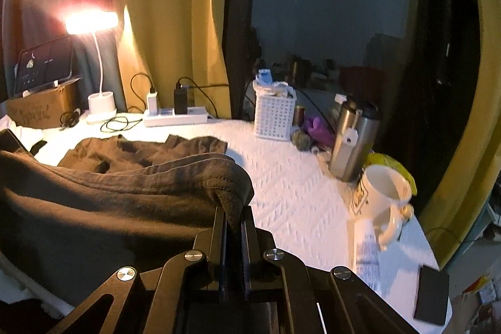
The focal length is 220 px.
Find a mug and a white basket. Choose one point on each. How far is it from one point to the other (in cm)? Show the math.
Mug: at (394, 190), depth ≈ 30.8 cm
White basket: at (274, 117), depth ≈ 52.2 cm
Difference in the image plane ≈ 24.9 cm
Depth difference = 52.2 - 30.8 = 21.4 cm
Straight-line distance = √(difference in the image plane² + depth difference²) = √(24.9² + 21.4²) = 32.8 cm
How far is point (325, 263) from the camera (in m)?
0.26
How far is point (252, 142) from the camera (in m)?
0.53
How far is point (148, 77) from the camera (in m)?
0.56
